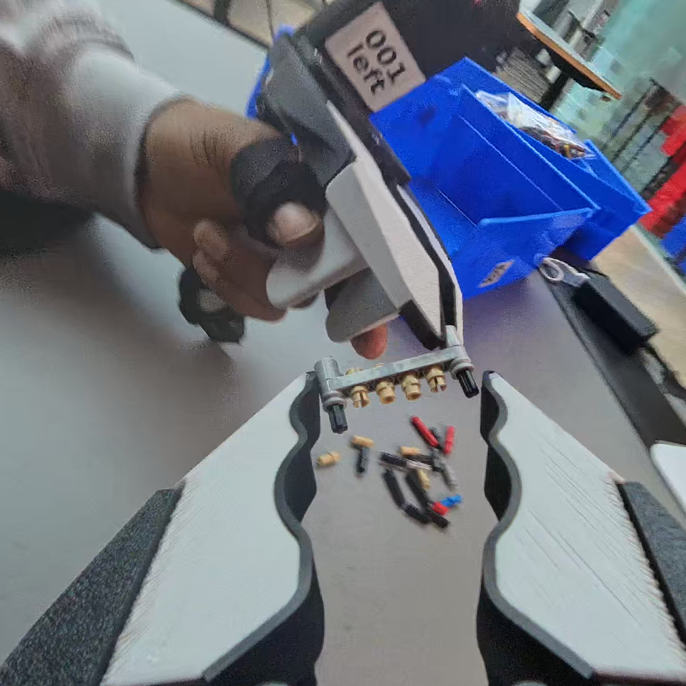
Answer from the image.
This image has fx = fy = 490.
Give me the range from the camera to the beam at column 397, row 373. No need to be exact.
0.15 m
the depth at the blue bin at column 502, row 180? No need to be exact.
0.59 m
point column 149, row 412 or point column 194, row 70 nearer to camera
point column 149, row 412
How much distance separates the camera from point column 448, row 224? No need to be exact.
0.59 m
